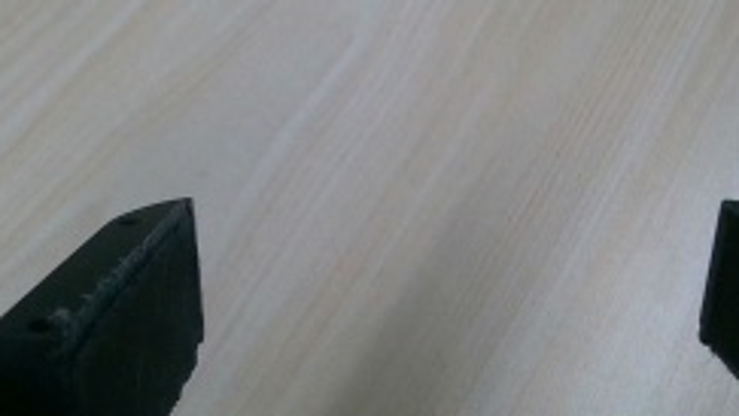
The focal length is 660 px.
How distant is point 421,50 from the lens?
0.203 meters

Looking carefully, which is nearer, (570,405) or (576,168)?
(570,405)

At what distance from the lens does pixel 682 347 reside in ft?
0.579

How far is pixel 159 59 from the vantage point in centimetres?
19.8

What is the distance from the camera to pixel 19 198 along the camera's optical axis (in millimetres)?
183

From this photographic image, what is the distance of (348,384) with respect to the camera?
0.171 m

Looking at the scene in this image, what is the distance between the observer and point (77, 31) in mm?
200

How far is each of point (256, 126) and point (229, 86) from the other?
15 mm

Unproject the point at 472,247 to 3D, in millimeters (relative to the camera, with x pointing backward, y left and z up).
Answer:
(-184, -29, -11)

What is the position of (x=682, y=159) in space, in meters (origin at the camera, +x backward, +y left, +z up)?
(-0.195, -0.095, 0.015)

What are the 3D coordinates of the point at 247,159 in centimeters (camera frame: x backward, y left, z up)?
(-18.9, 3.4, 1.4)

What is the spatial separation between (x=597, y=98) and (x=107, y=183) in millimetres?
146

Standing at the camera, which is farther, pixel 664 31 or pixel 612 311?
pixel 664 31

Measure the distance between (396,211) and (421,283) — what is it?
0.022 metres

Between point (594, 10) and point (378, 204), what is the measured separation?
0.323ft

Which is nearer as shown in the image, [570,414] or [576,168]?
[570,414]

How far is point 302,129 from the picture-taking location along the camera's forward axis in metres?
0.193

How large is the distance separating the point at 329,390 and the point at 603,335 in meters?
0.075

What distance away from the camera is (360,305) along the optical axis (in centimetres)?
17.7

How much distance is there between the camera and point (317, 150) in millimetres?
191

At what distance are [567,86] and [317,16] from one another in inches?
3.16
